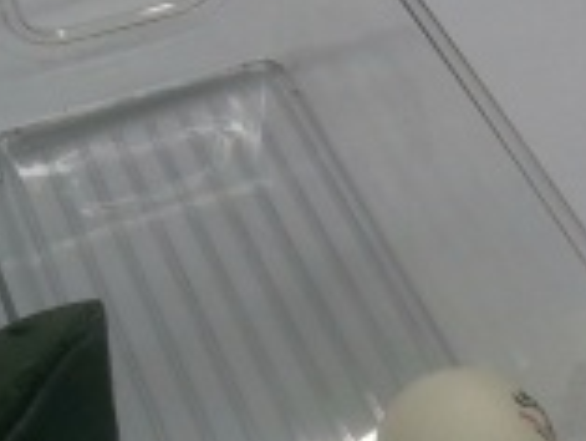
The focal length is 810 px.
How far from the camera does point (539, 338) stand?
215 millimetres

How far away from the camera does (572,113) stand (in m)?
0.258

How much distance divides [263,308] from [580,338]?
0.087m

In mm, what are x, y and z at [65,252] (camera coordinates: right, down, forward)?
(-60, 9, 220)

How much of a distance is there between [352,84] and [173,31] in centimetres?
5.7

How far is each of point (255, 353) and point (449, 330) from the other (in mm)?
52

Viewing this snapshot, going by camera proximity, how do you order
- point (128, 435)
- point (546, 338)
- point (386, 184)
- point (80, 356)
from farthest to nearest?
1. point (386, 184)
2. point (546, 338)
3. point (128, 435)
4. point (80, 356)

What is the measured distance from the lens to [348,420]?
20.0cm

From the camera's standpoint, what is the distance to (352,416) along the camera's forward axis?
7.87 inches

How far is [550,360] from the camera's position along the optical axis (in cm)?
21.2

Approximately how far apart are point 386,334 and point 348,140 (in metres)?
0.064

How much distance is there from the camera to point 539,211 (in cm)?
23.7

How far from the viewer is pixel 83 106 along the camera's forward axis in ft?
0.803

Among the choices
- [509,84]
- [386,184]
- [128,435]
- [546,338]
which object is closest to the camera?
[128,435]

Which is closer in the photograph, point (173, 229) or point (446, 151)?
point (173, 229)

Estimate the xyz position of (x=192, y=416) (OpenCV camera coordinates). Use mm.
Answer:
(-24, 48, 198)

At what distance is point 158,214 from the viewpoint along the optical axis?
8.97 inches

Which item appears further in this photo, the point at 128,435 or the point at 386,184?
the point at 386,184

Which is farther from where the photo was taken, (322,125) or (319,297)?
(322,125)

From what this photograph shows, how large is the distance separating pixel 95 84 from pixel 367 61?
8.4 centimetres

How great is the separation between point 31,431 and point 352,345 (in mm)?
141

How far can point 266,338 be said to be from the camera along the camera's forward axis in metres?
0.210

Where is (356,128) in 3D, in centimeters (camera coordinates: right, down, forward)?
(2.0, -2.7, 24.9)
